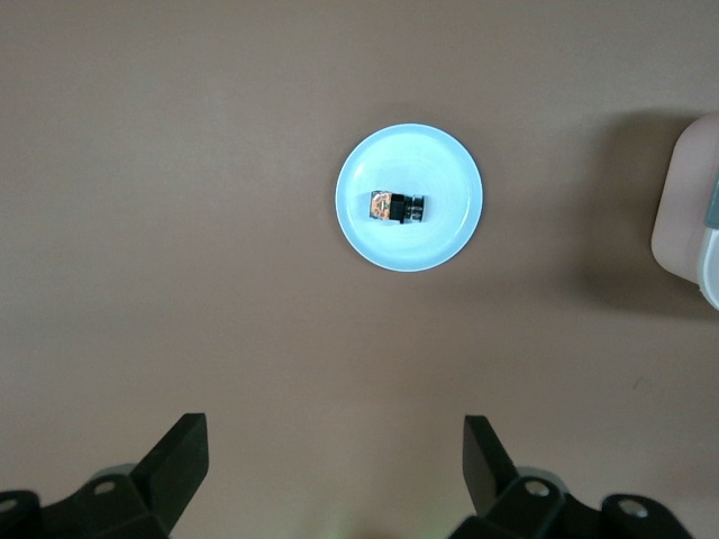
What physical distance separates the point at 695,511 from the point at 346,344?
1.895 feet

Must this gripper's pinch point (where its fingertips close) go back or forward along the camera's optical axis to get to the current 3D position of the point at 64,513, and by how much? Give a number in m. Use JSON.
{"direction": "back", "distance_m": 0.063}

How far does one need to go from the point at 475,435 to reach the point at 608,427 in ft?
1.998

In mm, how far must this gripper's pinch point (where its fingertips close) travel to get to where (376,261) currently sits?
420

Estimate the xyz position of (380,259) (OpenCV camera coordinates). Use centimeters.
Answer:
(2.3, -1.9, 57.7)

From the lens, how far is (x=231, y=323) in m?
0.626

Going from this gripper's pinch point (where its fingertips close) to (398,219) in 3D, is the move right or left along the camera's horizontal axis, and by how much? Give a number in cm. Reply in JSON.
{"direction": "right", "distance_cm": 5.5}

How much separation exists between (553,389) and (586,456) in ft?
0.402

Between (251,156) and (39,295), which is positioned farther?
(39,295)

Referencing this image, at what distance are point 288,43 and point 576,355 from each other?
22.19 inches

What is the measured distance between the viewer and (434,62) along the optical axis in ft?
1.748

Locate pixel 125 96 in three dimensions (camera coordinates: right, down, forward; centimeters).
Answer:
(-31.1, -23.4, 56.5)

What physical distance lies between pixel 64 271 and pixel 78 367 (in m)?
0.151

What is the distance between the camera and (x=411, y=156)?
0.553m

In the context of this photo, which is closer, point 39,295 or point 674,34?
point 674,34

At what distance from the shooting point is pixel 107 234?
0.608m

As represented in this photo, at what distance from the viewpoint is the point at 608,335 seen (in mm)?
594

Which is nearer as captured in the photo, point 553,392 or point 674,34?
point 674,34

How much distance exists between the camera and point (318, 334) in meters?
0.621

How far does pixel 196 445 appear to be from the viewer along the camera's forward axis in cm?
14.2

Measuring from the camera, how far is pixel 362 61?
0.538 meters

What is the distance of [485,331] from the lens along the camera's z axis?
0.604 meters

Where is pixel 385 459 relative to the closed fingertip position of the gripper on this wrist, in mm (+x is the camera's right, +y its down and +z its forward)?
(45, 219, 494)

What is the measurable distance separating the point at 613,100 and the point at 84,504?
62.7 cm

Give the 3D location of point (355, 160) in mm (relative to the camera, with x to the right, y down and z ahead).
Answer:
(-10, -145, 552)
